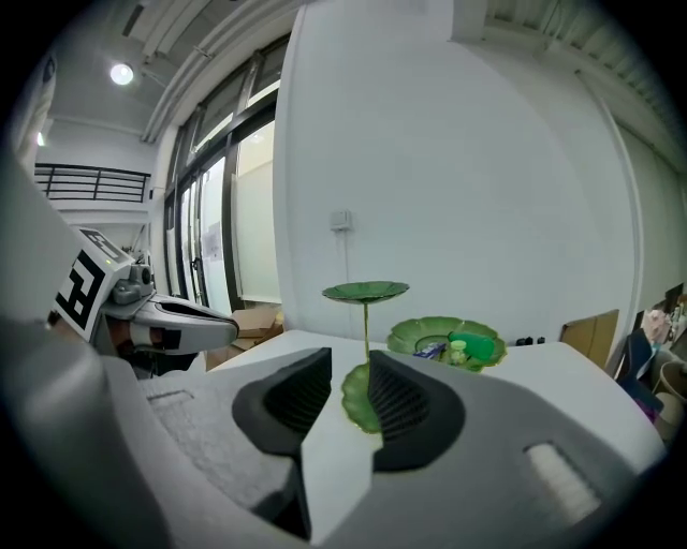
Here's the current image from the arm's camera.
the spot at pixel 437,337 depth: 11.3 in
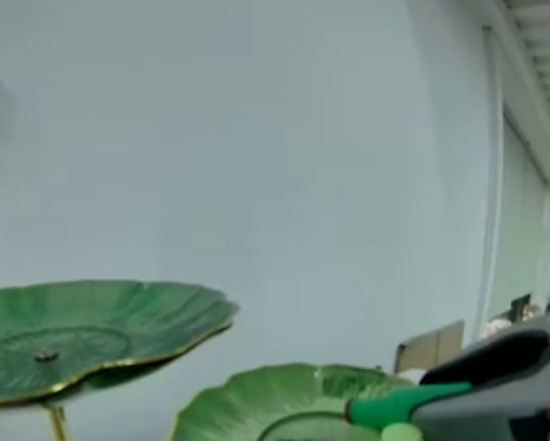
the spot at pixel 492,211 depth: 56.0 in
